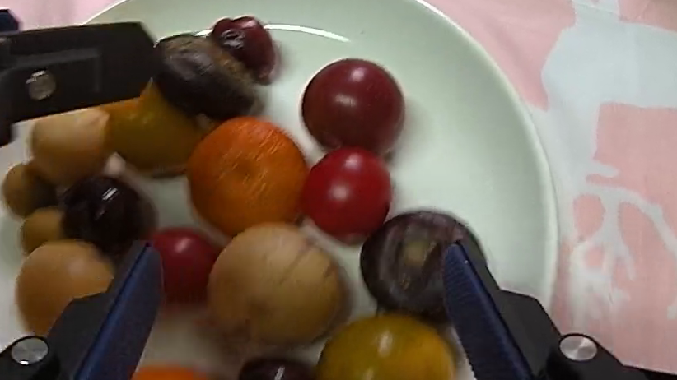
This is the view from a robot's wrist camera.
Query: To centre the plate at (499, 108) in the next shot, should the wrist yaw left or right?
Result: Right
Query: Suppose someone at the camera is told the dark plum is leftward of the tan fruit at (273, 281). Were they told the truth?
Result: No
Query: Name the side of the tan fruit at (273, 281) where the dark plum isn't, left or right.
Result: Left
